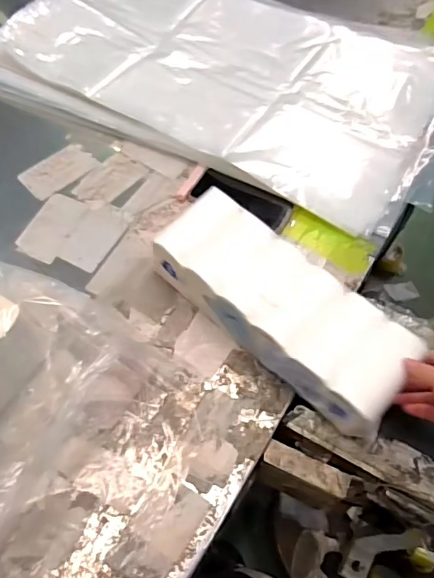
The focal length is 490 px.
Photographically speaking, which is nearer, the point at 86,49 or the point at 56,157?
the point at 56,157

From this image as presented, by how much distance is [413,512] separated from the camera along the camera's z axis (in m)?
0.572

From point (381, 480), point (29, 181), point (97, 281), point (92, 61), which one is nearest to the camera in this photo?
point (381, 480)

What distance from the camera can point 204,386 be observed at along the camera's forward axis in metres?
0.664

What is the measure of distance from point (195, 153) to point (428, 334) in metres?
0.479

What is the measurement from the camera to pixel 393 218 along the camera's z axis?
2.749 ft

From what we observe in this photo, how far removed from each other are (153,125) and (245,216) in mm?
312

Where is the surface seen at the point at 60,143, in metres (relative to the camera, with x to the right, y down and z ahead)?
(-0.277, -0.254, 0.875)

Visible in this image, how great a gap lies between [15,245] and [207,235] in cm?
32.0

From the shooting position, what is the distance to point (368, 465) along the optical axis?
23.95 inches

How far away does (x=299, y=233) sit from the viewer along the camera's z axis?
799 mm

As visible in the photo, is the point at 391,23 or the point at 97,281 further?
the point at 391,23

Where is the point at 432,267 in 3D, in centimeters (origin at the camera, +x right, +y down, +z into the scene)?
(68.6, -6.5, 160.0)

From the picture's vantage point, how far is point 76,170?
33.50 inches

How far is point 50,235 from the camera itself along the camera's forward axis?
0.783m

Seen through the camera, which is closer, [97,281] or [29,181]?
[97,281]

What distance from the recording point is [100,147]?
879 mm

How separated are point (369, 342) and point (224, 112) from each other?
501 millimetres

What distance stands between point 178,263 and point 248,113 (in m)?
0.368

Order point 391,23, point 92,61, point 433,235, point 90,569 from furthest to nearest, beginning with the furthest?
1. point 433,235
2. point 391,23
3. point 92,61
4. point 90,569

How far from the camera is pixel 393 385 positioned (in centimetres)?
58.1

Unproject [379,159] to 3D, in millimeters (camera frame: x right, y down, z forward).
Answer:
(278, -220, 877)

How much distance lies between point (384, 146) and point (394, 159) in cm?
3.5
